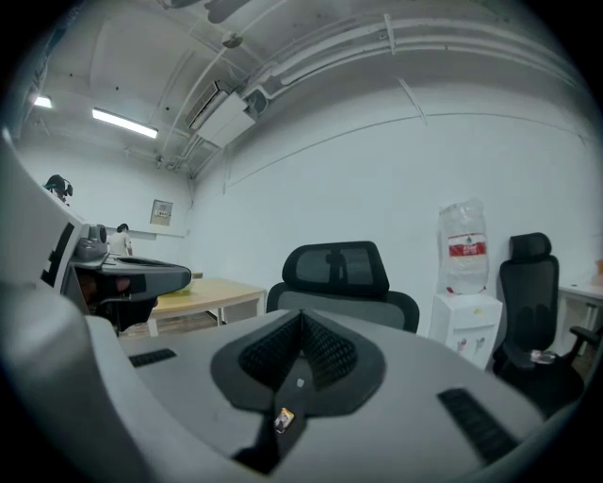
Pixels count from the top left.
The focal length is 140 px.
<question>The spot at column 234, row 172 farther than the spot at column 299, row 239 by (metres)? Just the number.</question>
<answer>0.74</answer>
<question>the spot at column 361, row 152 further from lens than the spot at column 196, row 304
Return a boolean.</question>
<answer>True</answer>
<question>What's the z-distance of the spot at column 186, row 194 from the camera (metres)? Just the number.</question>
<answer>2.81</answer>
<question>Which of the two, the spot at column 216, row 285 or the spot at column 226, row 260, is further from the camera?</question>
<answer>spot at column 226, row 260</answer>
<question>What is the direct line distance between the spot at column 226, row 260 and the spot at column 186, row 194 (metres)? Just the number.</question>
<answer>2.53</answer>
